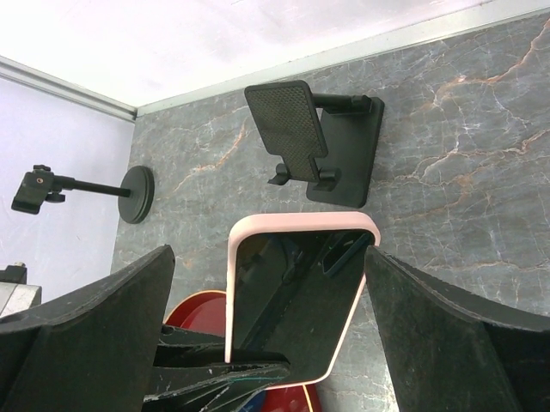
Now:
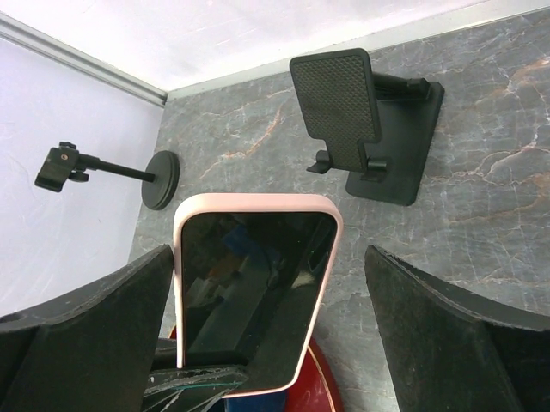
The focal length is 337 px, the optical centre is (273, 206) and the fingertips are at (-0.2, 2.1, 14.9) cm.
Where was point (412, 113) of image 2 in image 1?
[358, 125]
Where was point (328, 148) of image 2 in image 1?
[285, 162]
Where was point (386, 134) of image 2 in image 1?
[335, 146]
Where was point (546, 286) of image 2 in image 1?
[470, 269]
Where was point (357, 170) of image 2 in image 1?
[311, 180]
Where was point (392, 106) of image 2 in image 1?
[341, 119]
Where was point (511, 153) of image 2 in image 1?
[439, 158]
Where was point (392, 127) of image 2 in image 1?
[341, 138]
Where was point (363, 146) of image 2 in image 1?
[313, 160]
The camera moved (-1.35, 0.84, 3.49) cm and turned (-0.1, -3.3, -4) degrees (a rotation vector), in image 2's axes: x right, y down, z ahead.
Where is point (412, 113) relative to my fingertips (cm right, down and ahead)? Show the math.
Match in image 1: (358, 125)
Lens distortion: small
Corrected for the turn = (358, 125) rotated by (0.1, 3.3, 4) degrees = (385, 130)
Disparity in x = 385 - 412 = -27 px
Pixels from centre = 385 - 273 = 112 px
Depth = (focal length * move right - pixels from centre * move ahead) / disparity = (337 * (-1.35) - 112 * 3.49) / (-27) = (-454.95 - 390.88) / (-27) = -845.83 / (-27) = 31.3 cm
Right of the camera = (x - centre x) * depth / focal length = (412 - 273) * 31.3 / 337 = 12.9 cm
Down from the camera = (y - centre y) * depth / focal length = (113 - 206) * 31.3 / 337 = -8.6 cm
Offset = (right, down, depth) - fingertips = (12.9, -8.6, 31.3) - (-0.2, 2.1, 14.9) = (13.1, -10.7, 16.4) cm
Between the fingers? no
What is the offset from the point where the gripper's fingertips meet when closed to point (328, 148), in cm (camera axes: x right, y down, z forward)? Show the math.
Match in image 1: (285, 162)
Lens distortion: small
Corrected for the turn = (285, 162) rotated by (0.1, 3.3, 4) degrees = (308, 163)
Disparity in x = 308 - 328 = -20 px
Pixels from centre = 308 - 273 = 35 px
Depth = (focal length * move right - pixels from centre * move ahead) / disparity = (337 * (-1.35) - 35 * 3.49) / (-20) = (-454.95 - 122.15) / (-20) = -577.1 / (-20) = 28.9 cm
Right of the camera = (x - centre x) * depth / focal length = (328 - 273) * 28.9 / 337 = 4.7 cm
Down from the camera = (y - centre y) * depth / focal length = (148 - 206) * 28.9 / 337 = -5.0 cm
Offset = (right, down, depth) - fingertips = (4.7, -5.0, 28.9) - (-0.2, 2.1, 14.9) = (4.9, -7.1, 14.0) cm
Between the fingers? no
